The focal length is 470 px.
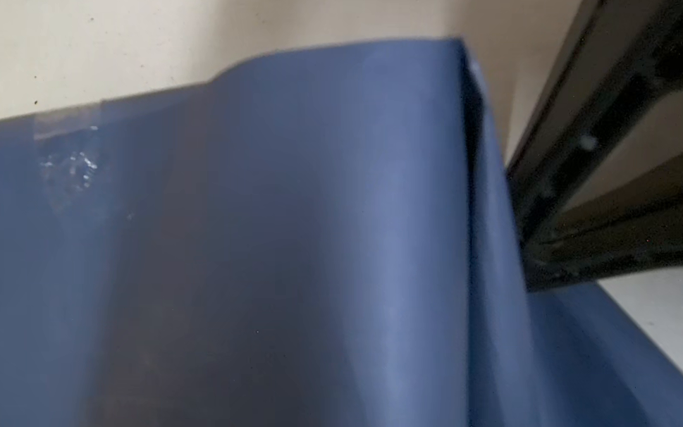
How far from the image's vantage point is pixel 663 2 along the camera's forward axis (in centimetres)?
7.9

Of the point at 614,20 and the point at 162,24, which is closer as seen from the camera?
the point at 614,20

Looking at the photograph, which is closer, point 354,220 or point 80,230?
point 354,220

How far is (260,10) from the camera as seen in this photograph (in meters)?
0.19

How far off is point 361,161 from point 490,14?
0.356ft

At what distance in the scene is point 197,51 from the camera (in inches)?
7.59

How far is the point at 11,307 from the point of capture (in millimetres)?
95

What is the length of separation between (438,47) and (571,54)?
0.04 meters

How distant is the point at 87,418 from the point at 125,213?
0.04m

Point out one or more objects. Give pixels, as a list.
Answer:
- paper (182, 270)

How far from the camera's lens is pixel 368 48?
0.07 m

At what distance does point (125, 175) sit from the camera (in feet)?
0.30

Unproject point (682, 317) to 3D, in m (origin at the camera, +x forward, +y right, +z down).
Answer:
(0.128, 0.082, 0.025)

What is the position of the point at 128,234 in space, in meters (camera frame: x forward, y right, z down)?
(0.089, -0.043, 0.004)

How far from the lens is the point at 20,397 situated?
0.09 m

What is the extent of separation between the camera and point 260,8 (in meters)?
0.19

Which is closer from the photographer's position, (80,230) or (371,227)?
(371,227)
